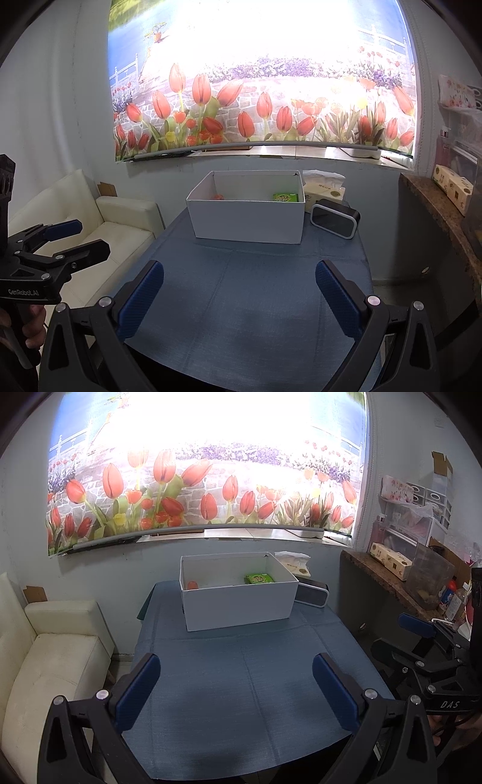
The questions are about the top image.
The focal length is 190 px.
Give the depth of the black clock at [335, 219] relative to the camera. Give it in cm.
About 43.5 cm

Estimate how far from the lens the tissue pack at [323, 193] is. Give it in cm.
About 49.7 cm

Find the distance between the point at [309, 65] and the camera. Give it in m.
About 0.464 m

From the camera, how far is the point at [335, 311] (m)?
About 0.076 m

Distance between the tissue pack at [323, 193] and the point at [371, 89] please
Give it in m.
About 0.467 m

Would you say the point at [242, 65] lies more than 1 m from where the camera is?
No

